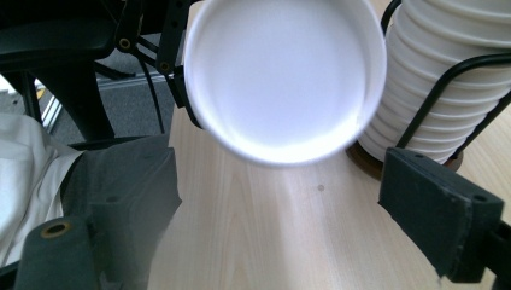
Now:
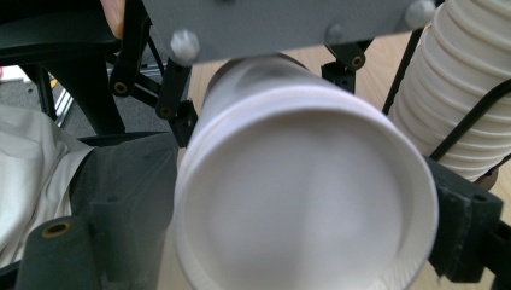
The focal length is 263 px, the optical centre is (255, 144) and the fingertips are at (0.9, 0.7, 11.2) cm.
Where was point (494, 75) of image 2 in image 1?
[444, 62]
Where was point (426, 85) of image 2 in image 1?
[394, 79]
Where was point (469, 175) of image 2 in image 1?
[437, 158]
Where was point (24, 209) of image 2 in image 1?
[16, 209]
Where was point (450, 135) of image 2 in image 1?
[414, 120]
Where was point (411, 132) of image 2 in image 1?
[382, 120]
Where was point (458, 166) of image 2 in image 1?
[424, 148]
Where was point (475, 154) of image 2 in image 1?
[438, 136]
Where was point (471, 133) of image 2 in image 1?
[431, 116]
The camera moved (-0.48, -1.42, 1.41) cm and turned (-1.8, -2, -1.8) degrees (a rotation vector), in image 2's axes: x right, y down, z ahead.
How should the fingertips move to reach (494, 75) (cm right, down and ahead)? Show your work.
In image 1: (444, 62)
Lens distortion: small
Without the rotation = (444, 62) rotated by (1.8, 2, 1.8) degrees = (463, 57)
Disparity in x = 463 - 494 = -31 px
Pixels from centre = 463 - 255 = 208 px
Depth = (focal length × move right - pixels from centre × move ahead) / disparity = (263 × (-0.48) - 208 × 1.41) / (-31) = (-126.24 - 293.28) / (-31) = -419.52 / (-31) = 13.5 cm
Right of the camera = (x - centre x) × depth / focal length = (494 - 255) × 13.5 / 263 = 12.3 cm
Down from the camera = (y - centre y) × depth / focal length = (75 - 144) × 13.5 / 263 = -3.5 cm
Offset = (right, down, depth) - fingertips = (12.3, -3.5, 13.5) - (0.9, 0.7, 11.2) = (11.4, -4.2, 2.3) cm
Would the fingertips close on that exact spot? no
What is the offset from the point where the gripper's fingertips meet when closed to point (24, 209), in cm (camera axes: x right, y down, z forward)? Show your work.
In image 1: (16, 209)
Lens distortion: small
Without the rotation = (16, 209) rotated by (1.8, 2, 1.8) degrees = (32, 191)
Disparity in y = 191 - 209 = -18 px
Pixels from centre = 191 - 144 = 47 px
Depth = (focal length × move down - pixels from centre × move ahead) / disparity = (263 × (-1.42) - 47 × 1.41) / (-18) = (-373.46 - 66.27) / (-18) = -439.73 / (-18) = 24.4 cm
Right of the camera ≈ -21.6 cm
Down from the camera ≈ 6.1 cm
Offset = (right, down, depth) - fingertips = (-21.6, 6.1, 24.4) - (0.9, 0.7, 11.2) = (-22.5, 5.4, 13.2) cm
Would the fingertips close on that exact spot? no
